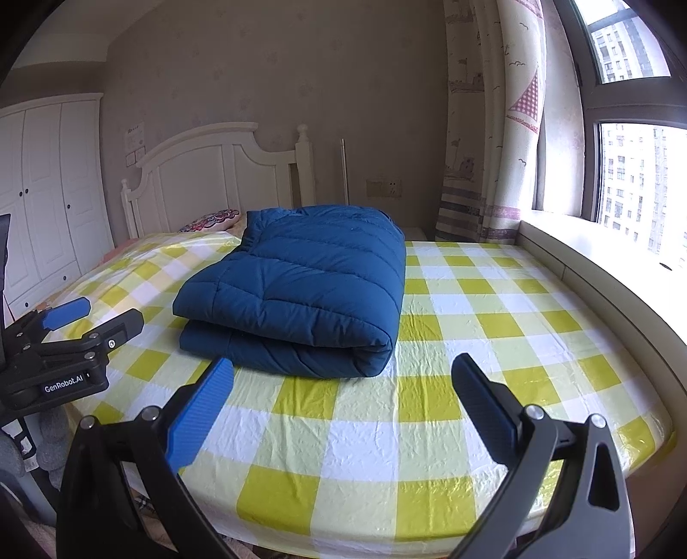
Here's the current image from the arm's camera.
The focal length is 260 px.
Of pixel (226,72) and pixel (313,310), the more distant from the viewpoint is pixel (226,72).
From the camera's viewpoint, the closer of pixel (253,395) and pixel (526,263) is pixel (253,395).
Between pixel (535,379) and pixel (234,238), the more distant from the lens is pixel (234,238).
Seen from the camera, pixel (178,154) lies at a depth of 124cm.
